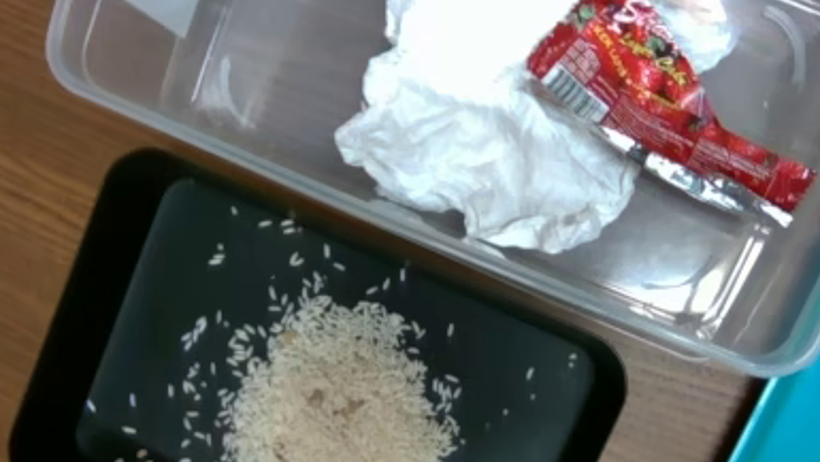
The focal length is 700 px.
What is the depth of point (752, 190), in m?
0.297
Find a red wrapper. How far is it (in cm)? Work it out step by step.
Location: (610, 62)
Endpoints: (571, 14), (747, 190)
Size in the image = √((747 - 571)² + (190 - 14)²) = 249 px
Actual size ≈ 11.1 cm
Distance = focal length × actual size / size in the image = 700 × 11.1 / 249 = 31.2 cm
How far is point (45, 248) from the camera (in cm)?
38.7
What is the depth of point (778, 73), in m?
0.333
